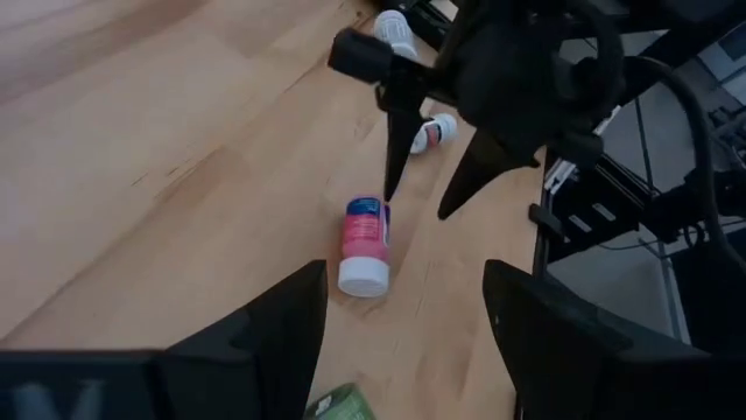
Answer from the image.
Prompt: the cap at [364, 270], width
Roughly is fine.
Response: Around 4 centimeters.

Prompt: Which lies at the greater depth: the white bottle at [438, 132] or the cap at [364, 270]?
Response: The white bottle.

